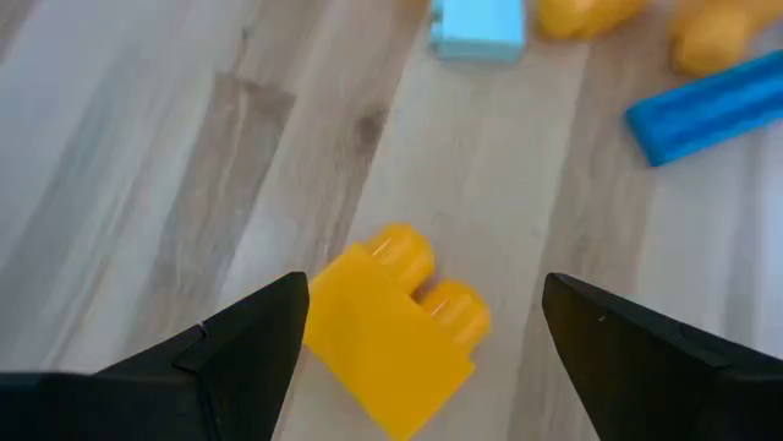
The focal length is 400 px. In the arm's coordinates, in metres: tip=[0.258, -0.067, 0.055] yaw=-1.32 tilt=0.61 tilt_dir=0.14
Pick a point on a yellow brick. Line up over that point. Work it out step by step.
Yellow brick: at (394, 325)
Spot straight below the gripper: (415, 301)
Gap right in the picture ≈ -0.007 m
Gap up in the picture ≈ -0.007 m
Picture right, in the arm's axes = (cos(yaw), sin(yaw)) = (cos(-1.32), sin(-1.32)) = (0.248, -0.969)
Picture up, in the arm's axes = (-sin(yaw), cos(yaw)) = (0.969, 0.248)
Move = gap right * picture right + gap up * picture up = -0.007 * (0.248, -0.969) + (-0.007) * (0.969, 0.248) = (-0.009, 0.005) m
Goal = tip + move = (0.258, -0.067) + (-0.009, 0.005) = (0.249, -0.062) m
Distance to move = sqrt((-0.009)^2 + 0.005^2) = 0.010 m
Lined up already (within 0.02 m)? 0.010 < 0.02, so yes
